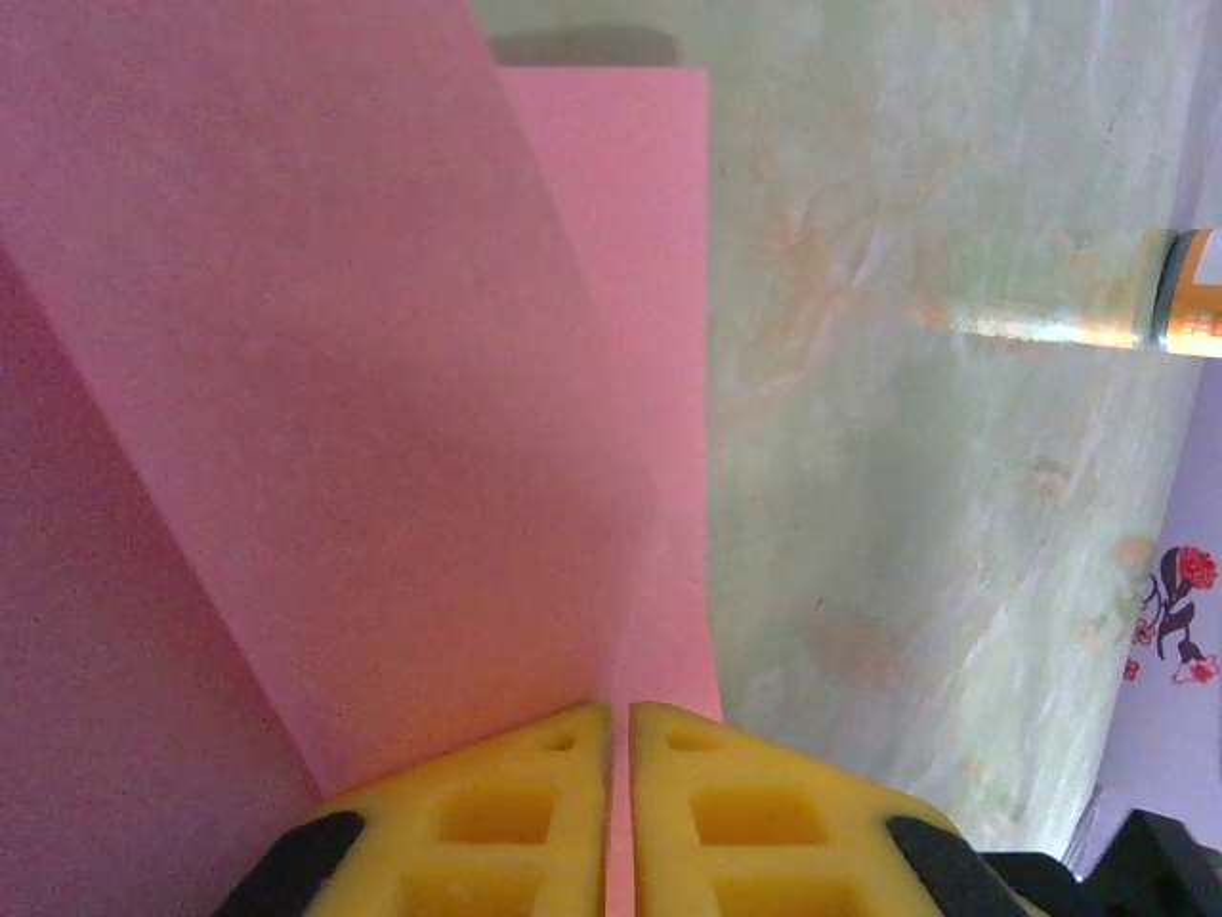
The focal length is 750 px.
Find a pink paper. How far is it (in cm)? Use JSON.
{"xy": [287, 239], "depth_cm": 5.6}
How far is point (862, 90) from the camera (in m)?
0.110
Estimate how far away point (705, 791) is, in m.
0.070
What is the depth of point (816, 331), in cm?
11.5
